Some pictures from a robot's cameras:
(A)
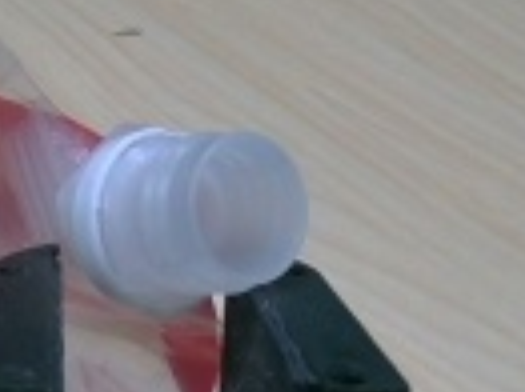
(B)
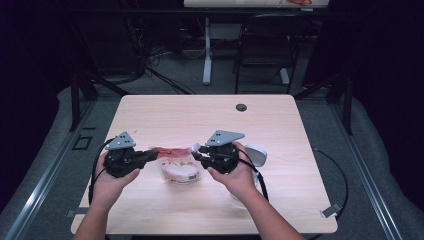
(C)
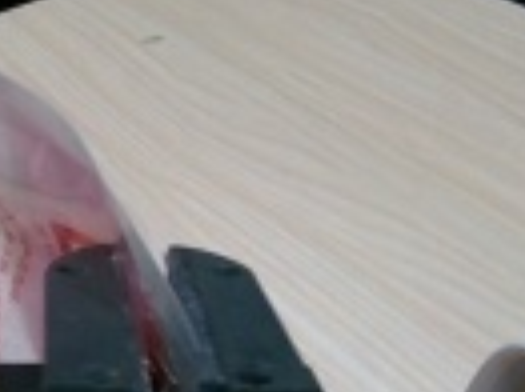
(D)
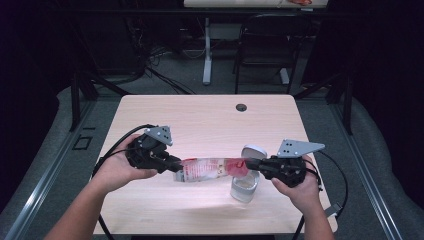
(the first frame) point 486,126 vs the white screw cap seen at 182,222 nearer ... white screw cap seen at 182,222
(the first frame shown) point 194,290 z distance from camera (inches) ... 3.3
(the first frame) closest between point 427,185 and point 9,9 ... point 427,185
